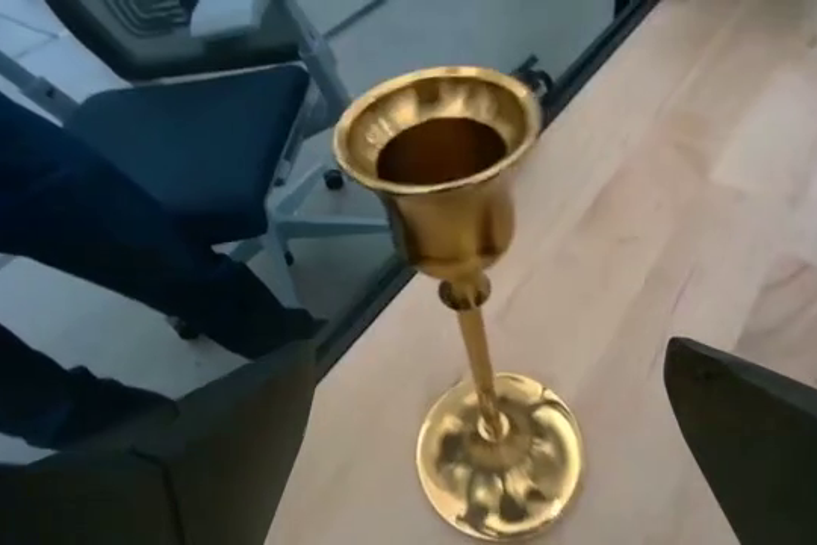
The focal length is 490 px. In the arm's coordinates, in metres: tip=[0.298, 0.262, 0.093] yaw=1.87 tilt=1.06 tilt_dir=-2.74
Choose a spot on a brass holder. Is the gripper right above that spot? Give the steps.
Brass holder: at (436, 135)
Going straight down, the gripper lands at: (493, 358)
Gap right in the image ≈ -0.005 m
Gap up in the image ≈ 0.021 m
Image right, in the arm's axes = (cos(yaw), sin(yaw)) = (cos(1.87), sin(1.87)) = (-0.295, 0.956)
Image up, in the arm's axes = (-sin(yaw), cos(yaw)) = (-0.956, -0.295)
Move = gap right × image right + gap up × image up = -0.005 × (-0.295, 0.956) + 0.021 × (-0.956, -0.295) = (-0.019, -0.011) m
New position = tip + move = (0.298, 0.262) + (-0.019, -0.011) = (0.279, 0.251) m
Length of the move = √((-0.019)² + (-0.011)²) = 0.022 m
Lined up (within 0.02 m)? 0.022 ≥ 0.02, so no
